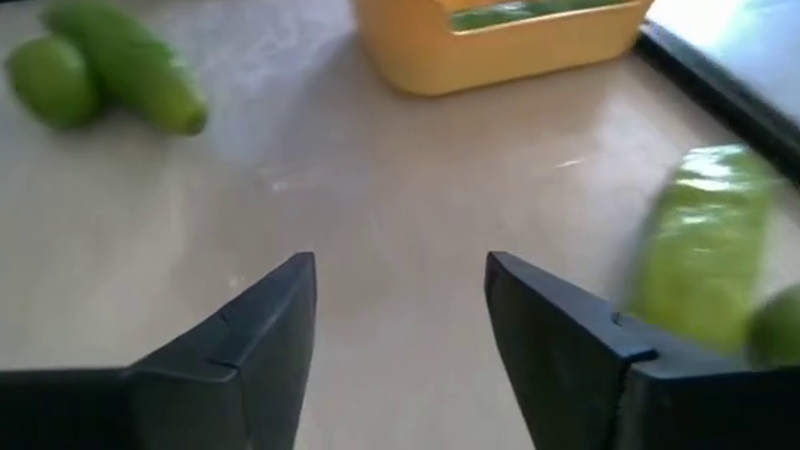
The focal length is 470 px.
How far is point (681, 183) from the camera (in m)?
0.206
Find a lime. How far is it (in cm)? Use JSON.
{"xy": [45, 66], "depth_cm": 26.1}
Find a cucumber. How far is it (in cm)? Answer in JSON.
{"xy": [140, 68], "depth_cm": 26.0}
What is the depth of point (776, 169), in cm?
26.0
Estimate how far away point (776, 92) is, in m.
0.312
